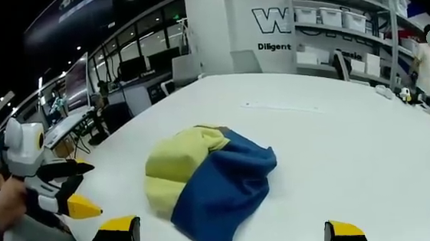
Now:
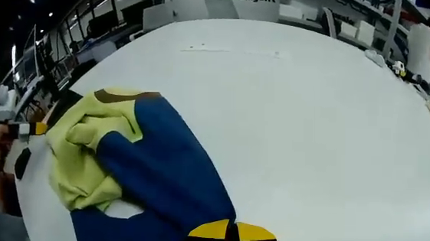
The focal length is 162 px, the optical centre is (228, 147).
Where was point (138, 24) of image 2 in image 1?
[167, 72]
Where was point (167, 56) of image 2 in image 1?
[229, 110]
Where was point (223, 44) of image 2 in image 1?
[272, 102]
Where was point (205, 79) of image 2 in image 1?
[274, 132]
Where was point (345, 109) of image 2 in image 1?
[367, 145]
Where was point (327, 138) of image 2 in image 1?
[360, 165]
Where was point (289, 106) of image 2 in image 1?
[334, 149]
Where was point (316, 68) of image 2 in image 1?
[343, 117]
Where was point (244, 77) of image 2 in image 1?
[301, 131]
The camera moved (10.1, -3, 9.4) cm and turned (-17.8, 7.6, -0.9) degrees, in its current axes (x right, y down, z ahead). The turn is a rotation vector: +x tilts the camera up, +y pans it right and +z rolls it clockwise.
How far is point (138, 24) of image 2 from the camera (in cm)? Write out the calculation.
Same point in image 1: (167, 72)
Lens distortion: too large to triangulate
Depth by eye ≈ 145.1 cm
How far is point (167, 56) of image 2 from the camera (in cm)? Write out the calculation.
Same point in image 1: (229, 110)
Lens distortion: too large to triangulate
Depth by eye ≈ 35.1 cm
